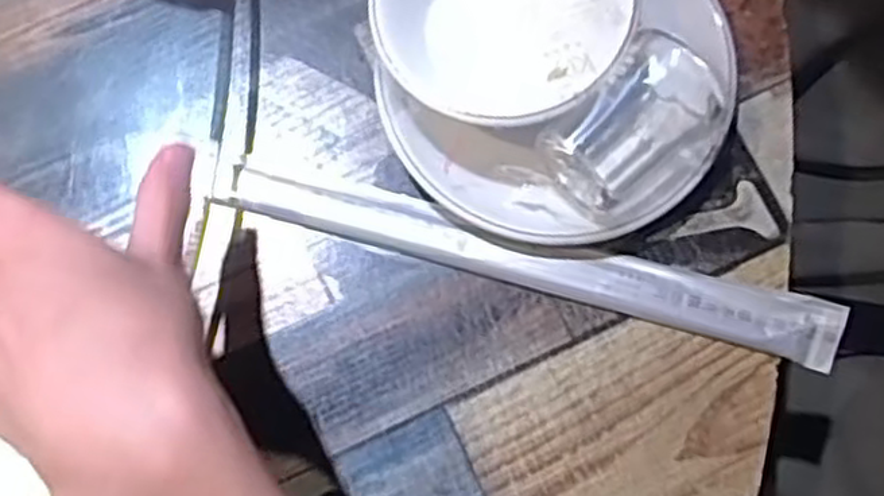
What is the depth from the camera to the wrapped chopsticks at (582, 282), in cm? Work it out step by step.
Opposite edges: (232, 170), (840, 343)
Real size across the line of sight ≈ 28.6 cm
Size in the image = √((840 - 232)² + (343 - 170)²) = 632 px
Focal length ≈ 900 px
Distance = focal length × real size / size in the image = 900 × 28.6 / 632 = 40.7 cm
